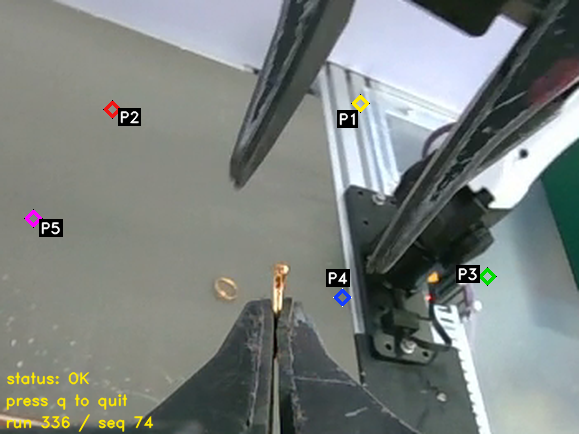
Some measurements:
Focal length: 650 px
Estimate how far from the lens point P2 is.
596 millimeters
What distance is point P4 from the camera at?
592 millimeters
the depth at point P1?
810 millimeters
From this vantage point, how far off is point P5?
485 millimeters
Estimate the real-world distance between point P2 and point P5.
153 millimeters
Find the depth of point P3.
712 millimeters
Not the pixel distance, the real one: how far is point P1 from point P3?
263 millimeters
